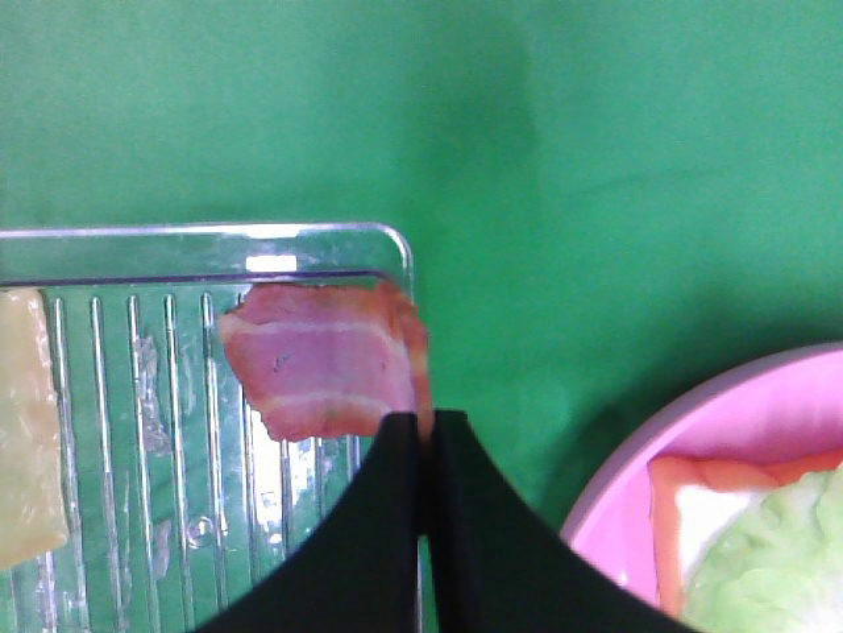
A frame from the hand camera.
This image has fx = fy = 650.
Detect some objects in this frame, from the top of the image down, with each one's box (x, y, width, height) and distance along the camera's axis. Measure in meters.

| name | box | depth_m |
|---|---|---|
| clear plastic tray | [0, 224, 412, 409] | 0.209 |
| pink bowl | [561, 344, 282, 261] | 0.212 |
| green lettuce leaf | [681, 467, 162, 166] | 0.195 |

